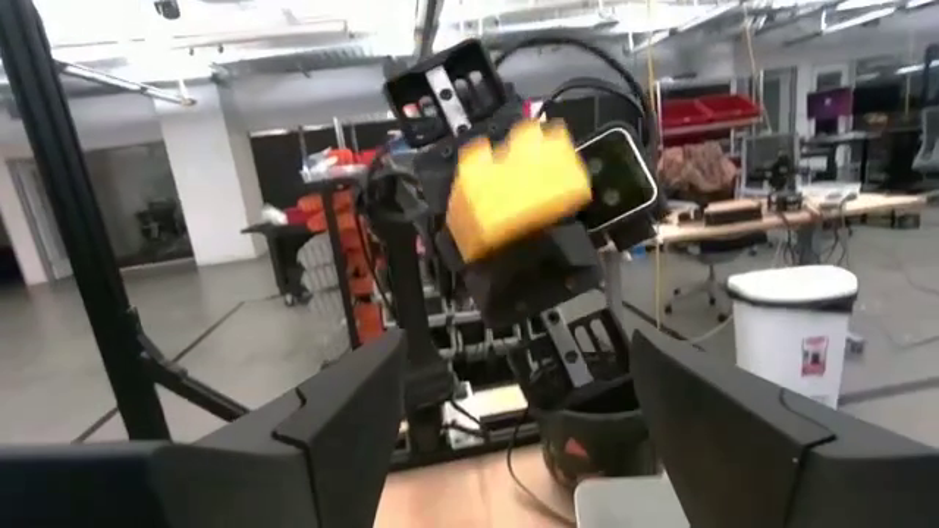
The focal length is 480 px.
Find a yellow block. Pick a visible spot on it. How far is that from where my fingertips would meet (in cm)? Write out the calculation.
Where the fingertips would meet: pixel (517, 348), depth ≈ 10.9 cm
Yellow block: pixel (520, 189), depth ≈ 15.6 cm
Ahead = object depth - fingertip depth = 15.6 - 10.9 = 4.7 cm
Right of the fingertips ≈ 0.5 cm
Down from the fingertips ≈ -4.4 cm
Distance = sqrt(ahead^2 + right^2 + down^2) = sqrt(4.7^2 + 0.5^2 + (-4.4)^2) = 6.5 cm
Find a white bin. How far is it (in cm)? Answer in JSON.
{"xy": [794, 301], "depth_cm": 177.9}
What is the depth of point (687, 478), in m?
0.083
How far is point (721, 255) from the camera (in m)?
3.085
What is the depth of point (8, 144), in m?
4.694
